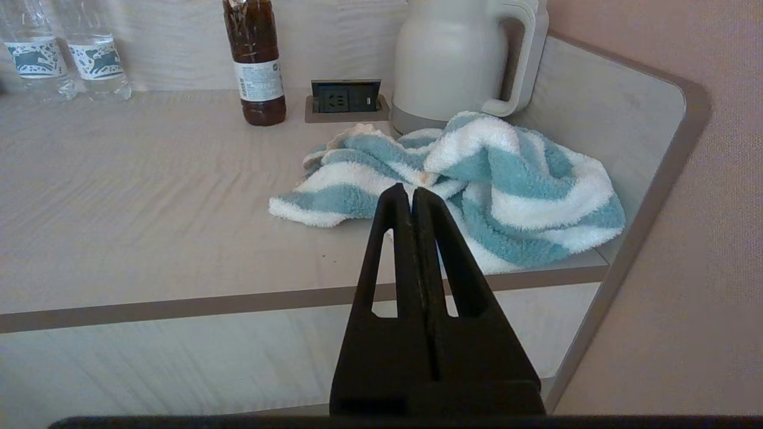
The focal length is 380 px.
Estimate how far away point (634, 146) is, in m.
0.303
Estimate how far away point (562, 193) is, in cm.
27.7
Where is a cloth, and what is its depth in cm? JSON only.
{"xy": [470, 178], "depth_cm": 32.2}
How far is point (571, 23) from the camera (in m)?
0.396
